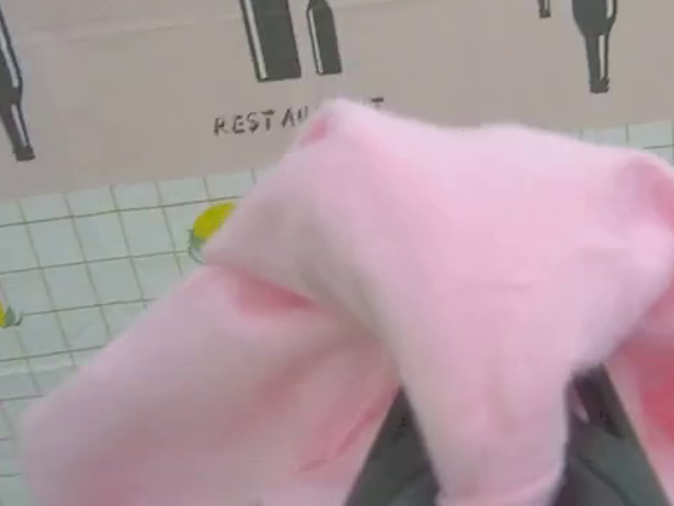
Would you say the spot at pixel 646,99 sits under 0.4 m away from the camera?
=> no
If you measured straight from the spot at pixel 24,55 to the spot at pixel 255,25 with a ruler, what would you get? Roughly is fine. Reply in plain English.
=> The distance separating the spot at pixel 24,55 and the spot at pixel 255,25 is roughly 0.23 m.
What's the as-the-crow-flies distance from the spot at pixel 646,99 to the spot at pixel 485,68? Roughly is fine. Reply in plain English.
=> The estimated distance from the spot at pixel 485,68 to the spot at pixel 646,99 is 0.17 m.
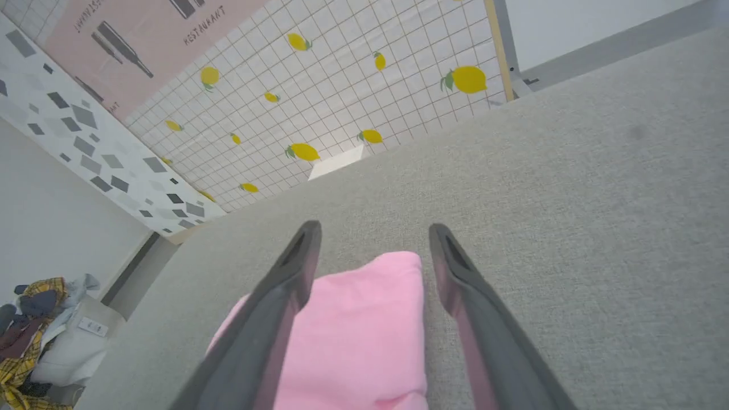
Would you say the spot at pixel 162,378 sits under 0.6 m away from the camera?
=> yes
If you measured straight from the spot at pixel 91,243 to the garment at 353,331 with a ruler, what would you get? Roughly is fine. Reply in plain English.
=> The distance separating the spot at pixel 91,243 and the garment at 353,331 is roughly 2.15 m.
What's the as-the-crow-flies distance from the spot at pixel 616,229 to the spot at pixel 336,49? Roughly is fine. Reply in plain English.
=> The estimated distance from the spot at pixel 336,49 to the spot at pixel 616,229 is 0.78 m.
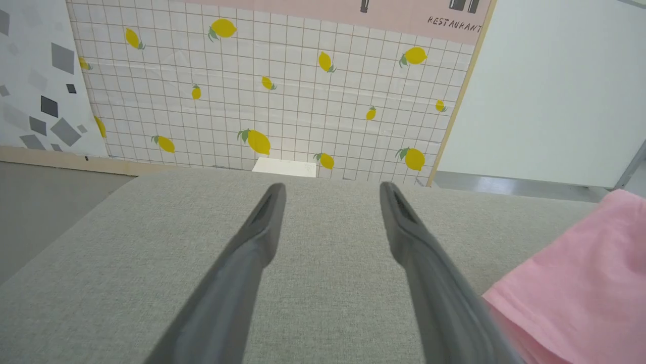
Would you say the tiled lemon-print wall at 272,91 sits under 2 m away from the camera?
=> yes
If you measured straight from the spot at pixel 354,47 to the tiled lemon-print wall at 272,91 with a ruler, what would you get? Roughly is fine. Reply in plain English.
=> The distance separating the spot at pixel 354,47 and the tiled lemon-print wall at 272,91 is roughly 0.29 m.
What's the as-the-crow-flies distance from the spot at pixel 368,53 to the spot at pixel 461,140? Roughly is fine. Reply in plain English.
=> The estimated distance from the spot at pixel 461,140 to the spot at pixel 368,53 is 0.62 m.
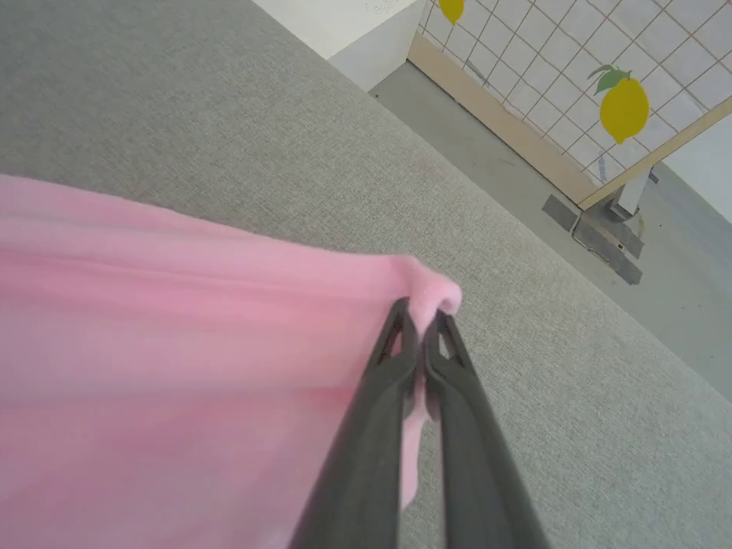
Would you say the white block at 367,38 sits under 1 m away from the camera?
=> yes
If you measured straight from the white block at 367,38 to the spot at pixel 118,271 with a ruler, what would you get? Roughly is fine. Reply in plain English.
=> The distance separating the white block at 367,38 and the spot at pixel 118,271 is roughly 0.57 m.
What's the as-the-crow-flies distance from the spot at pixel 183,376 to the spot at pixel 283,125? Roughly is fine. Reply in plain English.
=> The estimated distance from the spot at pixel 283,125 to the spot at pixel 183,376 is 0.15 m.
